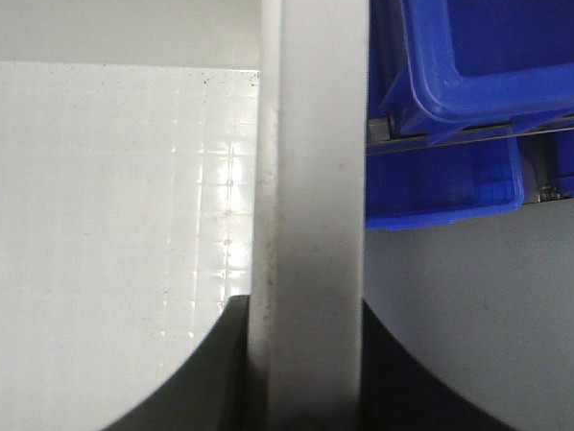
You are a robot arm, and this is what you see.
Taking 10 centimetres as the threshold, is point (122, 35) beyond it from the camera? Yes.
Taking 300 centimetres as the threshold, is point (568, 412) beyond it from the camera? No.
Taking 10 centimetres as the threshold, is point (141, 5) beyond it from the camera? Yes.
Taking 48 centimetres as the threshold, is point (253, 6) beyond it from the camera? No.
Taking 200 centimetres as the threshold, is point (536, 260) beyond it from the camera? No.
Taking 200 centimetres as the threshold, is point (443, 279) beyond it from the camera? No.
